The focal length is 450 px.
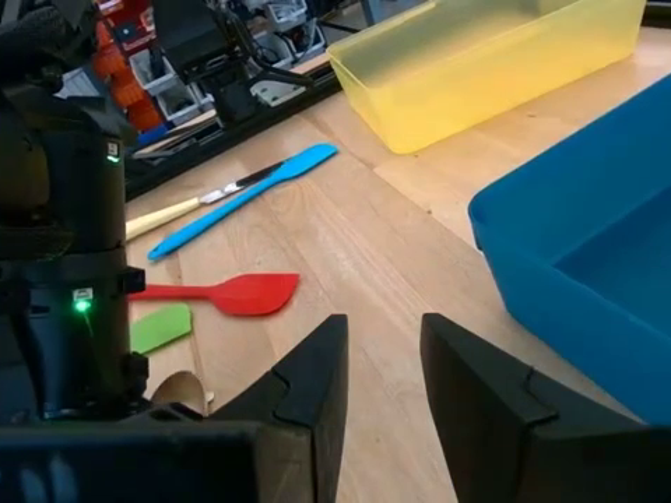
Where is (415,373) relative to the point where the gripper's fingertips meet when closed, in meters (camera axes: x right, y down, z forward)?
(0.030, 0.044, 0.126)

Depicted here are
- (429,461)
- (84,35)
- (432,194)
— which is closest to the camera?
(84,35)

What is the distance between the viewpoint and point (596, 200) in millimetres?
249

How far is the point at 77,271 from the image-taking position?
0.172m

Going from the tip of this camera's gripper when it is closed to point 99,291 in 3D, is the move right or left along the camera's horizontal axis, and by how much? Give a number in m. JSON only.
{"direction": "left", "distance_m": 0.105}

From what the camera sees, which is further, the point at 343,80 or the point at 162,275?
the point at 343,80

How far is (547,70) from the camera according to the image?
1.268 feet

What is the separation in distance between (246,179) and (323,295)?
0.219m

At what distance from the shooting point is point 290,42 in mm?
2071

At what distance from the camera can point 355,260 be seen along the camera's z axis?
319 millimetres

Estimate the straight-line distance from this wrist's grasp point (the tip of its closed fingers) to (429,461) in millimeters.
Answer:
120

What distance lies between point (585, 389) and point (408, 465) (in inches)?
3.37

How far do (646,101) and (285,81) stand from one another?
0.432m

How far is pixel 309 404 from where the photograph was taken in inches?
2.48

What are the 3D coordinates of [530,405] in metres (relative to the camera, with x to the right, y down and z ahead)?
(0.027, 0.021, 0.062)

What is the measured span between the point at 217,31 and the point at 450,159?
29.1cm

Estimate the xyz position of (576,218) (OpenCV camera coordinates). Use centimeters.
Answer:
(13.4, -1.8, 24.9)

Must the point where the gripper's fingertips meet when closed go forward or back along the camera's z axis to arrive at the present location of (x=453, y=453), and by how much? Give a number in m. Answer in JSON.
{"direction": "back", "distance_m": 0.025}

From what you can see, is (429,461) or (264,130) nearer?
(429,461)

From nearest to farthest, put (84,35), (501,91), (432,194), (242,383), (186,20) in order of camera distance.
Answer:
(84,35) < (242,383) < (432,194) < (501,91) < (186,20)

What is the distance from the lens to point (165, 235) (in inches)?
17.60

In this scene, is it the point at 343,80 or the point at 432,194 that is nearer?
the point at 432,194

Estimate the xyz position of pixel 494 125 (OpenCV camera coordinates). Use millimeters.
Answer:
(138, -110, 392)

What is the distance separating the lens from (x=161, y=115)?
2265 mm

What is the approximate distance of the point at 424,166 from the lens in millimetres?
380

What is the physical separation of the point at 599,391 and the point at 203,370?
0.222 m

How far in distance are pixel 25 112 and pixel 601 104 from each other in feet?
1.265
